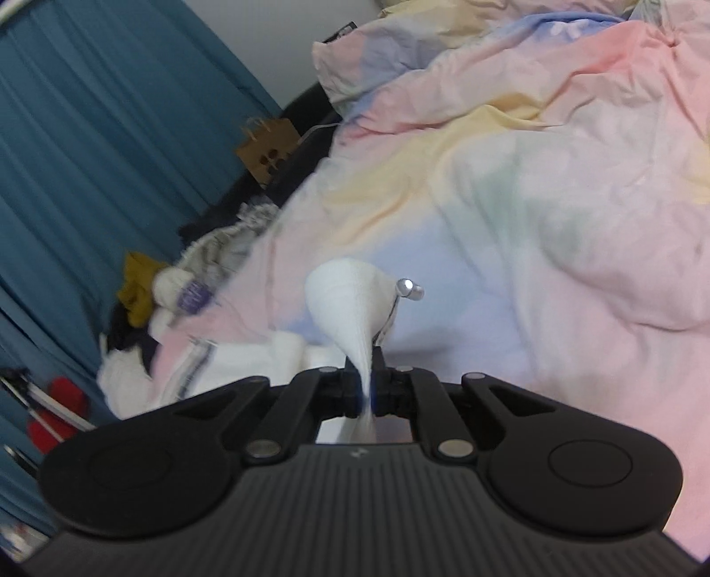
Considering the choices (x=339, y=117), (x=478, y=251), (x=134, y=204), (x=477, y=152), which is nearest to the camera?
(x=478, y=251)

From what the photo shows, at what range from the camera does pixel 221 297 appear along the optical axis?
55.7cm

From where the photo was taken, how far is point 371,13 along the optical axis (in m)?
1.030

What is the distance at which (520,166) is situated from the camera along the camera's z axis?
1.013 ft

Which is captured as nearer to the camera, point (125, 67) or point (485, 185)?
point (485, 185)

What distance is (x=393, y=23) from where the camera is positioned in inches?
23.28

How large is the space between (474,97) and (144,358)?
117.9cm

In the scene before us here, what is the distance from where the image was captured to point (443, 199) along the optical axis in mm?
375

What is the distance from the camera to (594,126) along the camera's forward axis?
29.2 cm

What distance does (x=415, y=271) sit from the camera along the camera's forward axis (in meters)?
0.350

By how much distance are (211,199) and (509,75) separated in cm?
152.0

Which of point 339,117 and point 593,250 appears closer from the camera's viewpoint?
point 593,250

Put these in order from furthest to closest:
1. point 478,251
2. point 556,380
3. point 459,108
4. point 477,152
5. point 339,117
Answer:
point 339,117
point 459,108
point 477,152
point 478,251
point 556,380

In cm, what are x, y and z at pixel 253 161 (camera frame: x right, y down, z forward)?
(-52.1, -55.6, 145.8)

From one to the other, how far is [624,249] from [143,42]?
2.055 meters

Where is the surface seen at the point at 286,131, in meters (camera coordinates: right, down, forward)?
(-0.358, -0.690, 1.422)

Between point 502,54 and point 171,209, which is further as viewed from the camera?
point 171,209

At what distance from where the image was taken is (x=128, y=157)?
1.221 m

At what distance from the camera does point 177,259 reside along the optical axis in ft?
4.718

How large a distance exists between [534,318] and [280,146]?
4.862 ft

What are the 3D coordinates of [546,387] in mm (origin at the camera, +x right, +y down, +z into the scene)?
(128, 76, 194)

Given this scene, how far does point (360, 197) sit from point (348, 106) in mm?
545

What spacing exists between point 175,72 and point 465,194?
1.765 meters
